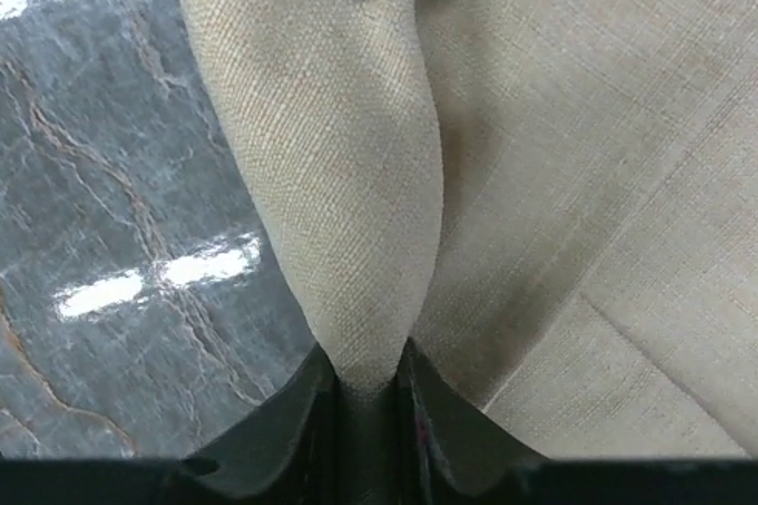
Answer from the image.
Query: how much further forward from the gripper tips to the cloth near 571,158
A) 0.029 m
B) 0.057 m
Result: A
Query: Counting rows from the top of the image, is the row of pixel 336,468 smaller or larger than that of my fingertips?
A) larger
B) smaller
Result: A
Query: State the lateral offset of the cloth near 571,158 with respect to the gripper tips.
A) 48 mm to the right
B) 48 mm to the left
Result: A
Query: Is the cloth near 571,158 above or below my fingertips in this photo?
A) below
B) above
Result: B
